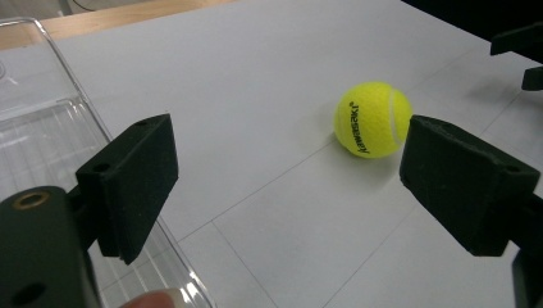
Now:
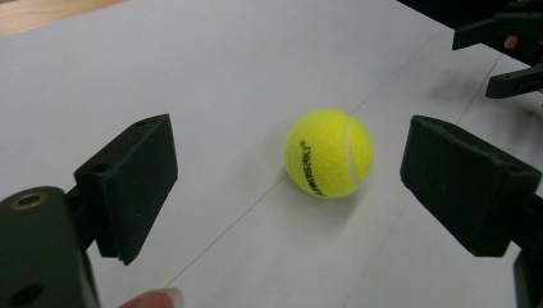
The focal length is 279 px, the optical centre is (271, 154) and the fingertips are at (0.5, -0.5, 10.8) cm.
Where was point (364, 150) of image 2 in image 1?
[404, 111]
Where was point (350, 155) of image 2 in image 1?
[392, 114]
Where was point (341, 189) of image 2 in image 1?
[383, 144]
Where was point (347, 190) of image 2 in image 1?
[388, 147]
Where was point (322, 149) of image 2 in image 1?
[369, 106]
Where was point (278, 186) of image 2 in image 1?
[325, 149]
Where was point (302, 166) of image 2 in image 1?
[350, 122]
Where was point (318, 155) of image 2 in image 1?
[364, 112]
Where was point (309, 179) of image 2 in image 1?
[355, 133]
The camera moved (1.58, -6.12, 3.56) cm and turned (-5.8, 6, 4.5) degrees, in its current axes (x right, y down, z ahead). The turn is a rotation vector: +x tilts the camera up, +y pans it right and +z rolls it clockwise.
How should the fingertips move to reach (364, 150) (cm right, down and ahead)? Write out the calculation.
Same point in image 1: (404, 111)
Lens distortion: small
With the camera's turn undone = (404, 111) rotated by (5.8, -6, -4.5) degrees = (368, 75)
Parallax in y = 75 − 150 = -75 px
Pixels from centre = 75 − 154 = -79 px
Depth = (focal length × move down − pixels from centre × move ahead) / parallax = (279 × (-6.12) − (-79) × 3.56) / (-75) = (-1707.48 − (-281.24)) / (-75) = -1426.24 / (-75) = 19.0 cm
Right of the camera = (x − centre x) × depth / focal length = (364 − 271) × 19.0 / 279 = 6.3 cm
Down from the camera = (y − centre y) × depth / focal length = (150 − 154) × 19.0 / 279 = -0.3 cm
Offset = (right, down, depth) − fingertips = (6.3, -0.3, 19.0) − (0.5, -0.5, 10.8) = (5.8, 0.2, 8.2) cm
Is that point where the fingertips would close? no
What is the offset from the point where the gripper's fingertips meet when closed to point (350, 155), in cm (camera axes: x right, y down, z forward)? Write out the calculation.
Same point in image 1: (392, 114)
Lens distortion: small
With the camera's turn undone = (392, 114) rotated by (5.8, -6, -4.5) degrees = (356, 79)
Parallax in y = 79 − 155 = -76 px
Pixels from centre = 79 − 154 = -75 px
Depth = (focal length × move down − pixels from centre × move ahead) / parallax = (279 × (-6.12) − (-75) × 3.56) / (-76) = (-1707.48 − (-267)) / (-76) = -1440.48 / (-76) = 19.0 cm
Right of the camera = (x − centre x) × depth / focal length = (350 − 271) × 19.0 / 279 = 5.4 cm
Down from the camera = (y − centre y) × depth / focal length = (155 − 154) × 19.0 / 279 = 0.1 cm
Offset = (right, down, depth) − fingertips = (5.4, 0.1, 19.0) − (0.5, -0.5, 10.8) = (4.9, 0.6, 8.2) cm
Is that point where the fingertips would close? no
